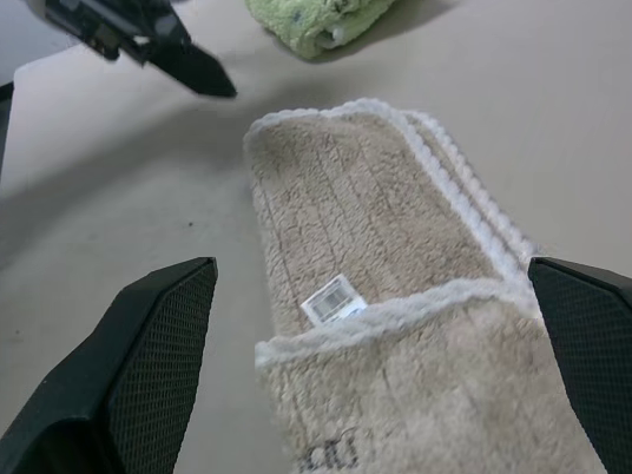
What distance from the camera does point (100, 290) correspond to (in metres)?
0.27

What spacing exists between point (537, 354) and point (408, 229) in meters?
0.08

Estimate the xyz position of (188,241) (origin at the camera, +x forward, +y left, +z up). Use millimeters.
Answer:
(270, 73, -2)

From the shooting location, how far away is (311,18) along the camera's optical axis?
0.36 m

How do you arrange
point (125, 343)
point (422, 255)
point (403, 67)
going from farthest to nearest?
1. point (403, 67)
2. point (422, 255)
3. point (125, 343)

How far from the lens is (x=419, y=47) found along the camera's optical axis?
0.35 m

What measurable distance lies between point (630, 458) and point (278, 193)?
220 millimetres

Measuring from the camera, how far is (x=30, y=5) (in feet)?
0.86

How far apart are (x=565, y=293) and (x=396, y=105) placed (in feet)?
0.78

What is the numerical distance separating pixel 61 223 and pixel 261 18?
0.773ft

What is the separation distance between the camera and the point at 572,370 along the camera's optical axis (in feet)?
0.28

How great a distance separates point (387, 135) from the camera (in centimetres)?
28.1

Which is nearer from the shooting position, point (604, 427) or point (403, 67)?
point (604, 427)

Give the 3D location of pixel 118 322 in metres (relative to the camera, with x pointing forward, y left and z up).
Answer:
(0.069, 0.029, -0.013)

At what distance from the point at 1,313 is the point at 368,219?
22.3cm

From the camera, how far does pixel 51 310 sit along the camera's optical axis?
0.27 m

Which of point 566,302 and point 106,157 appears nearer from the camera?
point 566,302

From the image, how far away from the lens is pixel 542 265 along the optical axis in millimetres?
97

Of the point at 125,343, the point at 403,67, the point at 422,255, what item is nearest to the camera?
the point at 125,343

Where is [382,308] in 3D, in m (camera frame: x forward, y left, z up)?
(0.194, -0.028, -0.030)

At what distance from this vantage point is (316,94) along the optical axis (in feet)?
1.11

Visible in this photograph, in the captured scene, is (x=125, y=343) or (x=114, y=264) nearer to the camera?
(x=125, y=343)

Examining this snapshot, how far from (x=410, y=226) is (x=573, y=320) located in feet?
0.46
